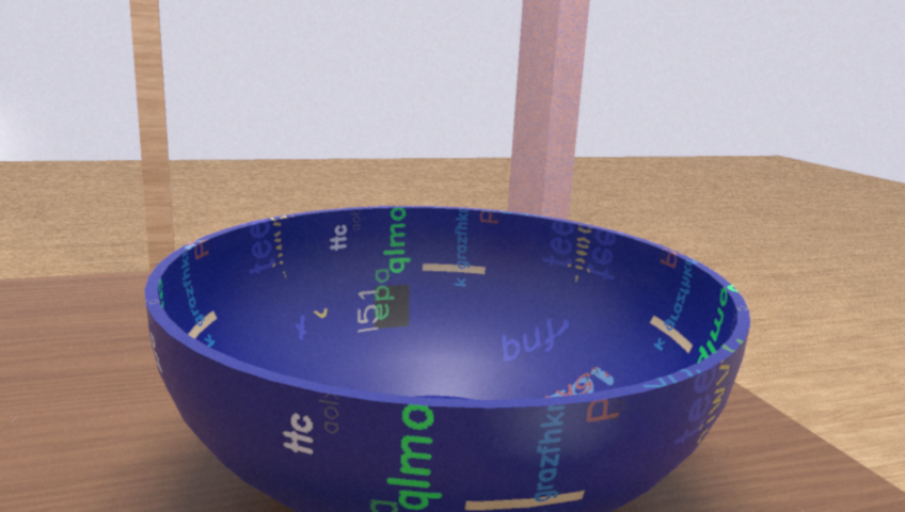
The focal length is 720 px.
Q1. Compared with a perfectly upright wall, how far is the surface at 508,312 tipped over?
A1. approximately 40°

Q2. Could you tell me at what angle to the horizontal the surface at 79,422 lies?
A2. approximately 0°

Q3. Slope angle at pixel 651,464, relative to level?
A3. approximately 71°

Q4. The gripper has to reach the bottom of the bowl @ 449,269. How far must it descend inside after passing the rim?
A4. approximately 3.3in

